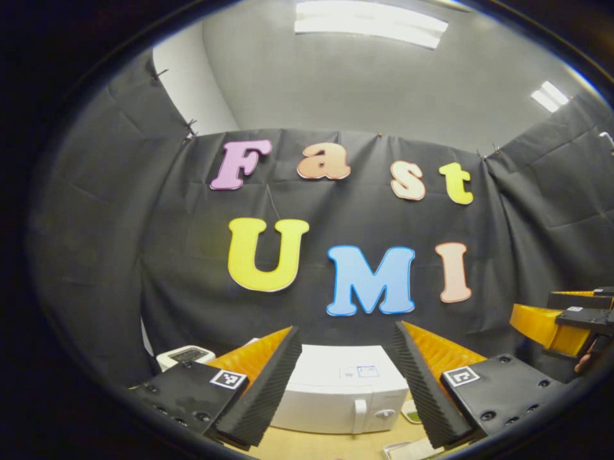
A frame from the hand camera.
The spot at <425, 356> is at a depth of 8 cm.
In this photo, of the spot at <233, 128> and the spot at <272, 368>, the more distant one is the spot at <233, 128>.
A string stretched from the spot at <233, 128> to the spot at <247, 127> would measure 23 cm.
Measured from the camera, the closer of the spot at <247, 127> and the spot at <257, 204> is the spot at <257, 204>.
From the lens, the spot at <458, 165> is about 88 cm away.
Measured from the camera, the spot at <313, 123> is 230 cm away.
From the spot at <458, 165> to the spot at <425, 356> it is 124 cm.
